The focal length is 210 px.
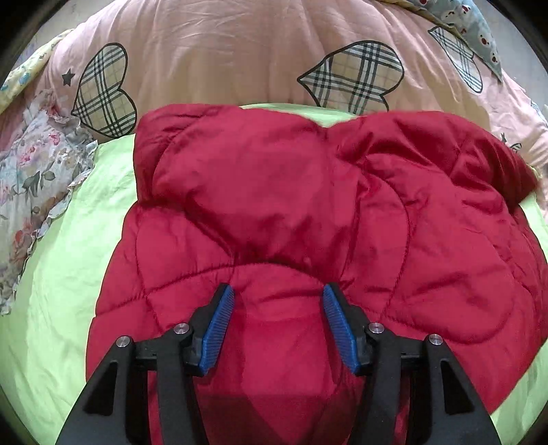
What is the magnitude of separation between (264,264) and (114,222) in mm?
235

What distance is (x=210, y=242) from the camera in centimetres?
13.1

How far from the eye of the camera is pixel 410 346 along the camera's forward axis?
0.062 meters

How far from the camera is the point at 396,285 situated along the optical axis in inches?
4.22

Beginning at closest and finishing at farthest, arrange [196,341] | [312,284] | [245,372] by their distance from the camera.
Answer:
1. [196,341]
2. [245,372]
3. [312,284]

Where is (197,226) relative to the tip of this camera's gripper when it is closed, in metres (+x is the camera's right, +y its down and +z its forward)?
(-0.051, -0.038, 0.005)

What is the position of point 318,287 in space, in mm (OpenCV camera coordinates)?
(26, 33, 119)

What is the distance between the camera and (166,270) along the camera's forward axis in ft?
0.392

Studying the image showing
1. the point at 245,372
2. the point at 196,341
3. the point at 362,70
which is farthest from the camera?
the point at 362,70

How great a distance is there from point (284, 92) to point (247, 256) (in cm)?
29.7

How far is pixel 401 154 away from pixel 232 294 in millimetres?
161

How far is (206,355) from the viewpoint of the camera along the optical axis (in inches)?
2.54

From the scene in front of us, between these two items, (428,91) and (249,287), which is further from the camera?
(428,91)

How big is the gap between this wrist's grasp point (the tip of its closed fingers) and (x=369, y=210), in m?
0.080

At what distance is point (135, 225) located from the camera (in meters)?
0.144

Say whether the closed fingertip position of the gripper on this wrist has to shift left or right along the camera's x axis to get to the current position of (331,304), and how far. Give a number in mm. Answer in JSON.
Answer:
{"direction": "right", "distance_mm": 29}

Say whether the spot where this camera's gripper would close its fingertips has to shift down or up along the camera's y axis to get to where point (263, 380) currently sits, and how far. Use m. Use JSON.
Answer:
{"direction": "down", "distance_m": 0.040}

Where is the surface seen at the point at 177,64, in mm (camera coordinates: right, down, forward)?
(-156, -267, 233)

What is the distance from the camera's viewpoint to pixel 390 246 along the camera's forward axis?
11.7cm

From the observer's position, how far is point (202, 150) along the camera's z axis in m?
0.129

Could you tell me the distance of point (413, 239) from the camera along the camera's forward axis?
116mm

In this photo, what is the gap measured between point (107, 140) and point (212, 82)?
27.5 cm

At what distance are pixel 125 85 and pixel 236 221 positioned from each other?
382 millimetres

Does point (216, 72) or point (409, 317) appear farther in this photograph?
point (216, 72)

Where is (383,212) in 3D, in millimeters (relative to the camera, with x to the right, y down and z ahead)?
(73, -13, 128)

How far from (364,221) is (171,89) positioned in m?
0.359

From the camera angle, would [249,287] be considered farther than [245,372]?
Yes
